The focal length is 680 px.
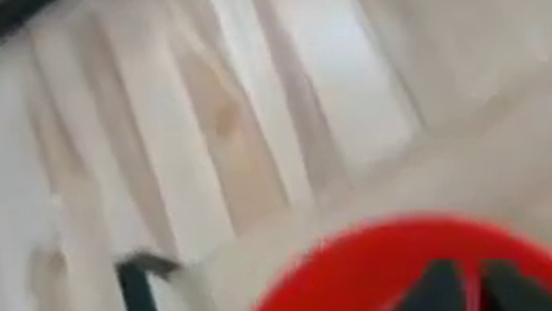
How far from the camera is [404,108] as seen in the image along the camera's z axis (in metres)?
0.411

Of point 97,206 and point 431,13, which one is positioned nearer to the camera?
point 431,13

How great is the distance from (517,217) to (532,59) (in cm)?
18.8

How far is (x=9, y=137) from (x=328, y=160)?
276 millimetres

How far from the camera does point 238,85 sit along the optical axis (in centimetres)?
47.9

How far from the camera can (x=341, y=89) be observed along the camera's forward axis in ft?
1.437

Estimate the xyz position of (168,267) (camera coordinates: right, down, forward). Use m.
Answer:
(-0.040, 0.044, 0.281)

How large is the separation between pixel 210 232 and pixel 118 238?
0.075m

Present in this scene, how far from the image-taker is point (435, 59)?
1.341 feet

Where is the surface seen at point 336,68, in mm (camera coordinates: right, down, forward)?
(41, -56, 443)

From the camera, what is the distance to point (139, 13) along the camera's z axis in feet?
1.776

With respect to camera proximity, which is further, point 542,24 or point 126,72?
point 126,72

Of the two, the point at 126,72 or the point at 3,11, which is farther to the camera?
the point at 3,11

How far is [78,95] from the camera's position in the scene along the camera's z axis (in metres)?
0.551

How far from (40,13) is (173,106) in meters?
0.164

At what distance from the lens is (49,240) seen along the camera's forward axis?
53.0cm

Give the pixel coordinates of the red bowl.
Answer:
(383, 299)

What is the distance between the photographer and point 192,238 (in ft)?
1.532
